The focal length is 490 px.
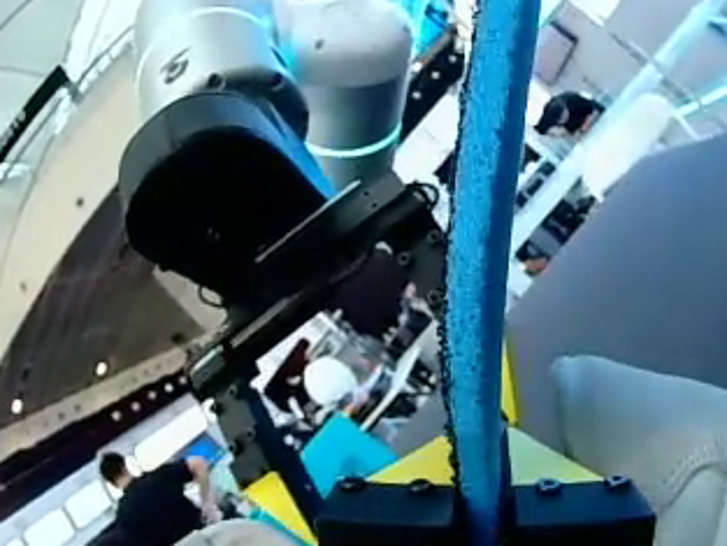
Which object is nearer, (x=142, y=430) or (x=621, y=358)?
(x=621, y=358)

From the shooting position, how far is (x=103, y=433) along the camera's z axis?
6.65 meters

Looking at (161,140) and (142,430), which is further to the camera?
(142,430)

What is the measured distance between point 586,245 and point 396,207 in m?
0.65

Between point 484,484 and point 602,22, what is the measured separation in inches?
178.89

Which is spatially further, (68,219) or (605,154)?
(68,219)

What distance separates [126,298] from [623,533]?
8293mm

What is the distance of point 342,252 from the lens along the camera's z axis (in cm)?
20.0

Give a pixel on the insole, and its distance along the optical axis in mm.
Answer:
[505, 140], 63 mm

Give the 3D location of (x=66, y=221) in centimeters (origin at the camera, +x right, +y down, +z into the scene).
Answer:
(-406.6, -58.5, 572.0)

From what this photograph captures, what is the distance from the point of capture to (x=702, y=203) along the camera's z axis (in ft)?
1.32

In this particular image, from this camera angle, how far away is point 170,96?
0.768 ft

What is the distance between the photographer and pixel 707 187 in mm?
414

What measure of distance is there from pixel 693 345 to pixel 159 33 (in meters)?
0.40

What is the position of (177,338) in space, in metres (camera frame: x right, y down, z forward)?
(-3.078, 1.061, 7.616)

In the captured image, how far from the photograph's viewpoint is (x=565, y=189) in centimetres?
186.4

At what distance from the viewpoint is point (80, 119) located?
207.77 inches

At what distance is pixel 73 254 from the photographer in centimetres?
598.6
